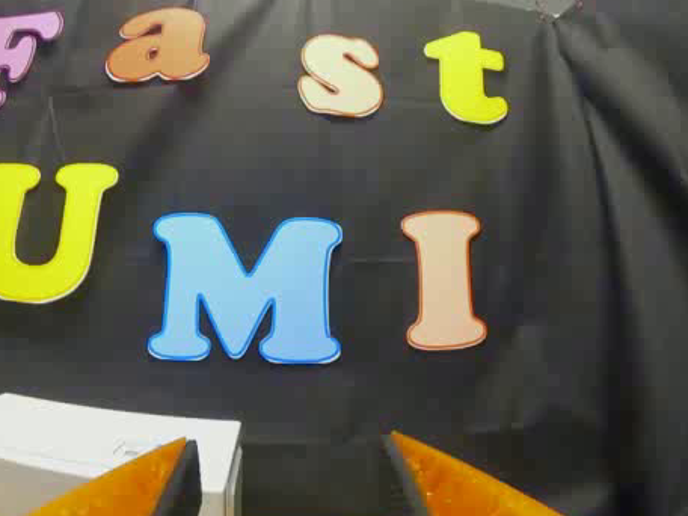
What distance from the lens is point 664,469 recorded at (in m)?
0.662

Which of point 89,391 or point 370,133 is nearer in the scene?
point 89,391

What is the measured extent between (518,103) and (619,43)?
1.034ft

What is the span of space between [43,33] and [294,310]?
3.059 feet

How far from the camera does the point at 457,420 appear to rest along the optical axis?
0.845 m

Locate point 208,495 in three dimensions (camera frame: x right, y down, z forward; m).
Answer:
(-0.126, 0.269, 0.413)

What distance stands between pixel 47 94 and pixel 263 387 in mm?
827

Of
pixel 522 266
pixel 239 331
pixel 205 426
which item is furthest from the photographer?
pixel 522 266

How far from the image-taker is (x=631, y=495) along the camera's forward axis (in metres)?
0.708

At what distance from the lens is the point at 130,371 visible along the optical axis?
0.777 m

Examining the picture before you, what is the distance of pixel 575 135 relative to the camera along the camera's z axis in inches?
39.38

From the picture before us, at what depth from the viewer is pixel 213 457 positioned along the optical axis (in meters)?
0.524

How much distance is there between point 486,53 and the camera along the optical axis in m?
1.051

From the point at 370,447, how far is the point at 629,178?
2.614 feet

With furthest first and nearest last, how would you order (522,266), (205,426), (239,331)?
(522,266)
(239,331)
(205,426)

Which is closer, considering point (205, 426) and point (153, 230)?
point (205, 426)

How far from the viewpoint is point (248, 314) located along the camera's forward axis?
838mm

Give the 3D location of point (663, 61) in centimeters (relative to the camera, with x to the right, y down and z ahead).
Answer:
(68.1, -44.5, 76.7)

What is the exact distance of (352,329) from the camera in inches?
33.97

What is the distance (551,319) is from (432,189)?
38.2 centimetres

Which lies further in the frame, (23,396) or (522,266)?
(522,266)

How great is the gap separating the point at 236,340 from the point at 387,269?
12.25 inches

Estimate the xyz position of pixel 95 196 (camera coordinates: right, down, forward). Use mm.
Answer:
(-467, -130, 822)
